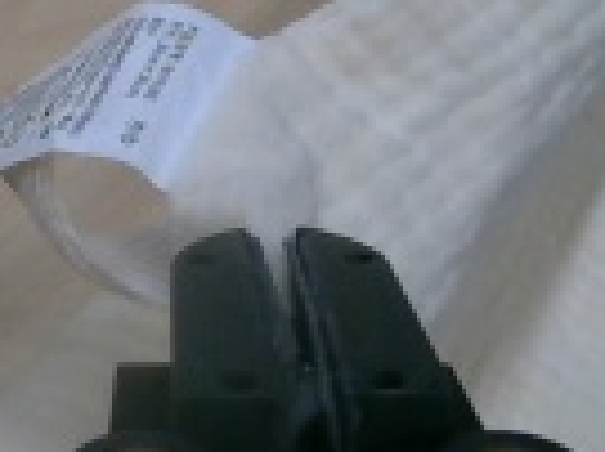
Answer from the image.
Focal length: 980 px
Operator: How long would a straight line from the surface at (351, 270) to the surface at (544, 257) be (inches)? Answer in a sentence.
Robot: Measured in 3D, the distance from the surface at (351, 270) to the surface at (544, 257) is 6 inches.
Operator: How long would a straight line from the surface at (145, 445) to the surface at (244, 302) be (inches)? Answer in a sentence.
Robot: Measured in 3D, the distance from the surface at (145, 445) to the surface at (244, 302) is 1 inch.
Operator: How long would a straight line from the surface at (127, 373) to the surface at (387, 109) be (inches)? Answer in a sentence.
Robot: Measured in 3D, the distance from the surface at (127, 373) to the surface at (387, 109) is 4 inches.
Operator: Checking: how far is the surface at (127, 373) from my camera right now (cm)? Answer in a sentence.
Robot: The distance between the lens and the surface at (127, 373) is 9 centimetres.
